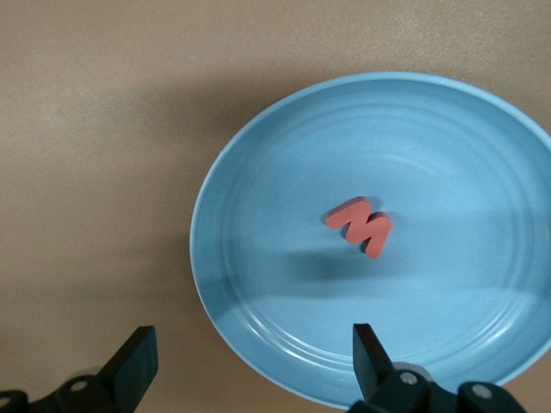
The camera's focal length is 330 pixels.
What's the camera's distance to the point at (138, 206)?
about 21.4cm
From the camera's point of view, is the point at (425, 130) more than 30cm away? Yes or no?
no
Give the depth of the point at (334, 225) relative to the camera.
about 18.5cm
